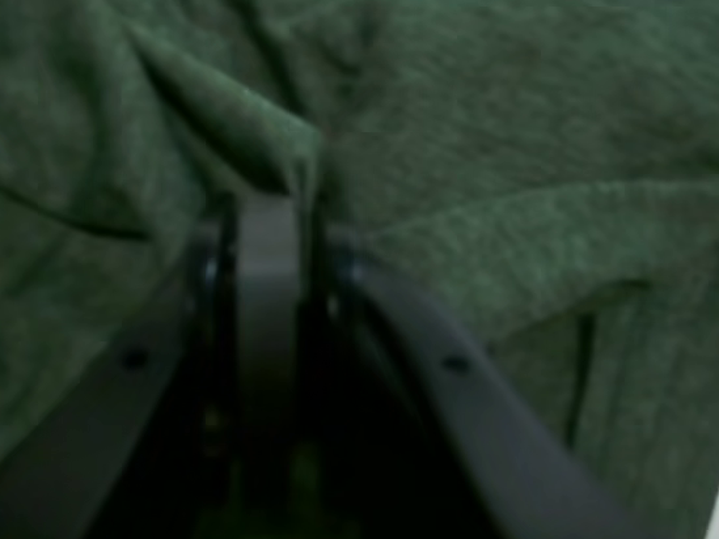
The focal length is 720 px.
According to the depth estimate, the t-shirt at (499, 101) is 13.7 centimetres from the camera.
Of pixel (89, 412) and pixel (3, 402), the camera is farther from pixel (3, 402).
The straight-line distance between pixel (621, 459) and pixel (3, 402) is 11.9 centimetres.
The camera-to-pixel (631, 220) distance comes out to 13.6 centimetres.
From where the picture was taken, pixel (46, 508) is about 5.9 centimetres away.
